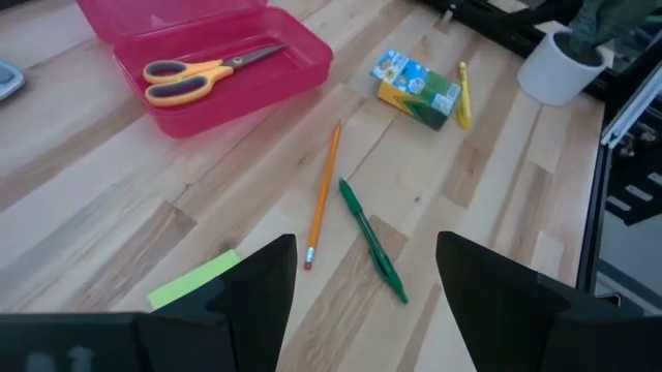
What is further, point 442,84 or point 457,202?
point 442,84

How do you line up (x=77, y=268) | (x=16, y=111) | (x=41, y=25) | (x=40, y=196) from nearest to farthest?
(x=77, y=268) → (x=40, y=196) → (x=16, y=111) → (x=41, y=25)

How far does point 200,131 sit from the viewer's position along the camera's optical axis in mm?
354

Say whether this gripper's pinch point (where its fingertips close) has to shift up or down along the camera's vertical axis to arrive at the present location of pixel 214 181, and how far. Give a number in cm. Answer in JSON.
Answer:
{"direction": "up", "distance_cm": 2.8}

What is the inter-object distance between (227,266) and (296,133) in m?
0.176

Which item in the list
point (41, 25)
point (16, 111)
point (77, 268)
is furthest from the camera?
point (41, 25)

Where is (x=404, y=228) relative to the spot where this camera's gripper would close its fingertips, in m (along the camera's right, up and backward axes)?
(0.067, -0.023, -0.255)

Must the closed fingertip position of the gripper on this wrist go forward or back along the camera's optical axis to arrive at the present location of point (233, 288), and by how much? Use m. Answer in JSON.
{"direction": "back", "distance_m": 0.042}

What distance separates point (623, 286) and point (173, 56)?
6.089 feet

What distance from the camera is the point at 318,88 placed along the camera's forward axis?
0.445 meters

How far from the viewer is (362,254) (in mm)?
339

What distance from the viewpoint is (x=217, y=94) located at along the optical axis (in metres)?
0.397

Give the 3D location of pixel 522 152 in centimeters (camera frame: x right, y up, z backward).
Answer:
(26.4, 5.3, -46.7)

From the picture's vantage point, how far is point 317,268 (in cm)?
32.2

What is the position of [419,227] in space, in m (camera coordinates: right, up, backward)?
(0.094, -0.042, -0.369)

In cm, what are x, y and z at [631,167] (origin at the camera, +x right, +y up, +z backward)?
(55.1, 4.1, -61.4)

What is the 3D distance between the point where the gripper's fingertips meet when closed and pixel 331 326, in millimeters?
215

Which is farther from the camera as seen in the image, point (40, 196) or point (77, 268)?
point (40, 196)

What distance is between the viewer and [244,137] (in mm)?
381

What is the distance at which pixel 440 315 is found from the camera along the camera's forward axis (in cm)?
32.4

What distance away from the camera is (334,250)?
0.335m

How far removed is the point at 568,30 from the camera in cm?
50.1

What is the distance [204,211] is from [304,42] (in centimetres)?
26.6

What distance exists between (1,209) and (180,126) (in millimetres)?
164

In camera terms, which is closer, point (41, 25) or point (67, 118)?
point (67, 118)

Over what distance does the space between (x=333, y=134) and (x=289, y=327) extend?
8.78 inches

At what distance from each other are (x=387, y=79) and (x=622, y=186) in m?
0.552
